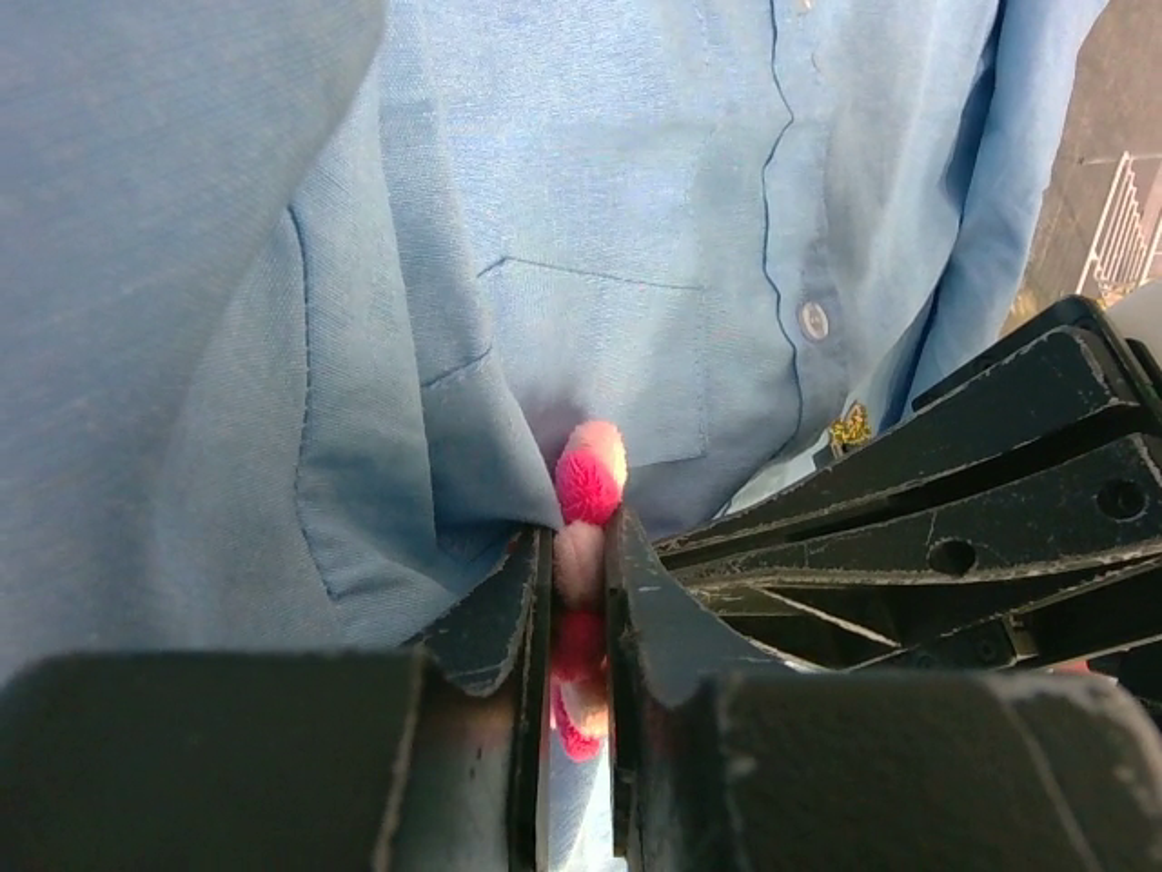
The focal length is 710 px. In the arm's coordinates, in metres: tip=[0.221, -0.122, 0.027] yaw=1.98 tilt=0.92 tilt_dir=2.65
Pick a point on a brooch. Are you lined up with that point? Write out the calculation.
Brooch: pixel (590, 476)
Going straight down, the gripper lands at: (582, 527)
Offset right in the picture ≈ 0.000 m
Offset up in the picture ≈ 0.012 m
Picture right, in the arm's axes = (cos(yaw), sin(yaw)) = (cos(1.98), sin(1.98)) = (-0.398, 0.917)
Picture up, in the arm's axes = (-sin(yaw), cos(yaw)) = (-0.917, -0.398)
Move = offset right × picture right + offset up × picture up = 0.000 × (-0.398, 0.917) + 0.012 × (-0.917, -0.398) = (-0.011, -0.005) m
Target = tip + move = (0.221, -0.122) + (-0.011, -0.005) = (0.210, -0.127) m
Distance to move = √((-0.011)² + (-0.005)²) = 0.012 m
Lined up (within 0.02 m)? 0.012 < 0.02, so yes
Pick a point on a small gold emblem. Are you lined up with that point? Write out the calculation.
Small gold emblem: pixel (848, 429)
Going straight down, the gripper lands at: (582, 527)
Offset right in the picture ≈ 0.156 m
Offset up in the picture ≈ -0.023 m, ignoring height (the point only appears above the landing spot because of the viewpoint)
Picture right, in the arm's axes = (cos(yaw), sin(yaw)) = (cos(1.98), sin(1.98)) = (-0.398, 0.917)
Picture up, in the arm's axes = (-sin(yaw), cos(yaw)) = (-0.917, -0.398)
Move = offset right × picture right + offset up × picture up = 0.156 × (-0.398, 0.917) + (-0.023) × (-0.917, -0.398) = (-0.041, 0.152) m
Target = tip + move = (0.221, -0.122) + (-0.041, 0.152) = (0.180, 0.030) m
Distance to move = √((-0.041)² + 0.152²) = 0.157 m
Lined up (within 0.02 m)? 0.157 ≥ 0.02, so no
